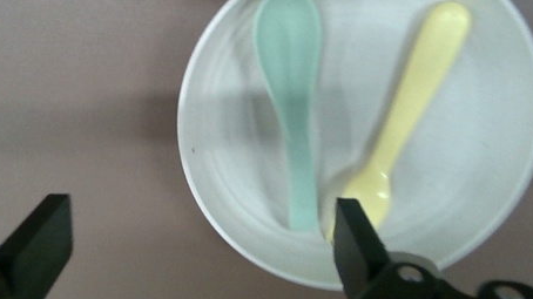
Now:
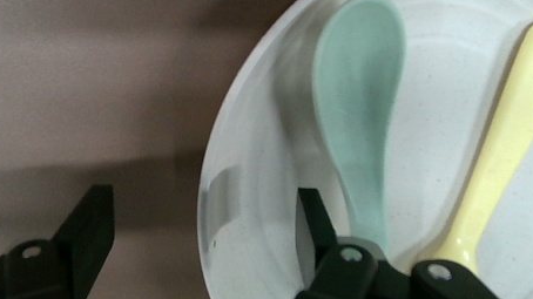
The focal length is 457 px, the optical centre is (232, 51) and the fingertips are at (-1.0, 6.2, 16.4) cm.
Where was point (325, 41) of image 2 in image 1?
[259, 20]
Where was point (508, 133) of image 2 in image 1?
[414, 87]
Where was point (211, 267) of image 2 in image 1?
[191, 167]
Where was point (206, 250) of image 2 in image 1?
[183, 151]
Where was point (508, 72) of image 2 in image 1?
[415, 41]
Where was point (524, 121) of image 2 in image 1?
[425, 78]
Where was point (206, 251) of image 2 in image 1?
[183, 152]
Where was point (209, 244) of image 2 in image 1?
[188, 151]
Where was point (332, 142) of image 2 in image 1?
[273, 92]
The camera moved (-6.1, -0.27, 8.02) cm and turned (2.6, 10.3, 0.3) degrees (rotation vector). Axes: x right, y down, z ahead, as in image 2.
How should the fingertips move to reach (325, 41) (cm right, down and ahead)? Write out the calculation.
In image 1: (259, 20)
Lens distortion: small
Without the rotation = (259, 20) rotated by (-2.6, -10.3, -0.3) degrees = (176, 41)
Shift in x = 176 - 325 = -149 px
Pixels from centre = 176 - 232 = -56 px
Depth = (focal length × move right - pixels from centre × move ahead) / shift = (457 × (-6.1) - (-56) × 8.02) / (-149) = (-2787.7 - (-449.12)) / (-149) = -2338.58 / (-149) = 15.7 cm
Right of the camera = (x - centre x) × depth / focal length = (325 - 232) × 15.7 / 457 = 3.2 cm
Down from the camera = (y - centre y) × depth / focal length = (41 - 51) × 15.7 / 457 = -0.3 cm
From the fingertips = (right, down, depth) - fingertips = (3.2, -0.3, 15.7) - (-1.0, 6.2, 16.4) = (4.2, -6.5, -0.7) cm
Between the fingers? no
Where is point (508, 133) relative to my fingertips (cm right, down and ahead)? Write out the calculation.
In image 1: (414, 87)
Lens distortion: small
Without the rotation = (414, 87) rotated by (-2.6, -10.3, -0.3) degrees = (325, 105)
Shift in x = 325 - 508 = -183 px
Pixels from centre = 325 - 232 = 93 px
Depth = (focal length × move right - pixels from centre × move ahead) / shift = (457 × (-6.1) - 93 × 8.02) / (-183) = (-2787.7 - 745.86) / (-183) = -3533.56 / (-183) = 19.3 cm
Right of the camera = (x - centre x) × depth / focal length = (508 - 232) × 19.3 / 457 = 11.7 cm
Down from the camera = (y - centre y) × depth / focal length = (133 - 51) × 19.3 / 457 = 3.5 cm
From the fingertips = (right, down, depth) - fingertips = (11.7, 3.5, 19.3) - (-1.0, 6.2, 16.4) = (12.7, -2.7, 2.9) cm
Between the fingers? no
